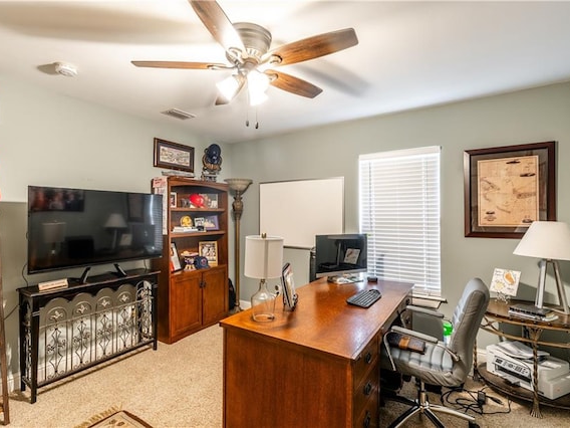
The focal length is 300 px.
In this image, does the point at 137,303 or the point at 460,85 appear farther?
the point at 137,303

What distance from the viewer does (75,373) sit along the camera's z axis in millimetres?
2481

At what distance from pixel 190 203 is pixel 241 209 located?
33.3 inches

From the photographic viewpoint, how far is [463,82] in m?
2.53

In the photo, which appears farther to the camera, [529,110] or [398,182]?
[398,182]

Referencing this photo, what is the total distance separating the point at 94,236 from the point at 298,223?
228cm

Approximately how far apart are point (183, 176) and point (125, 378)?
221 cm

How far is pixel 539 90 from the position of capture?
2.64 m

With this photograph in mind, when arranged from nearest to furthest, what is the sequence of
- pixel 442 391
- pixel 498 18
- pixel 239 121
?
pixel 498 18 → pixel 442 391 → pixel 239 121

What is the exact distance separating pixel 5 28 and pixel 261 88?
1551mm

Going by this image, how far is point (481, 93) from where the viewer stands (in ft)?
9.10

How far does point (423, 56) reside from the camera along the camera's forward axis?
2.12 metres

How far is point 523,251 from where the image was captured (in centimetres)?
235

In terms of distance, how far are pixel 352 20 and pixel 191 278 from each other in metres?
2.97

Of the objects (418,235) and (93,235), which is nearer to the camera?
(93,235)

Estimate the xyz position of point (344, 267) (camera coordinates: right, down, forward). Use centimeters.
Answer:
(57, 52, 290)

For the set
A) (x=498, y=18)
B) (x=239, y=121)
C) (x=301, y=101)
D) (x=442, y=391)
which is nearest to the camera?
(x=498, y=18)

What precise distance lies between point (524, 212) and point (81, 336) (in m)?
4.12

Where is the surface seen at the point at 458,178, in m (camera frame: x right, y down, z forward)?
(1.69, -0.35, 2.99)

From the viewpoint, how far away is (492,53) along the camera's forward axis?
2080mm

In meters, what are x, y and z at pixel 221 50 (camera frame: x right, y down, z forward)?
(-0.43, -1.09, 2.01)

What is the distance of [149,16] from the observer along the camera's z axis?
1.65 meters

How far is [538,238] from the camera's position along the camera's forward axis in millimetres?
2311
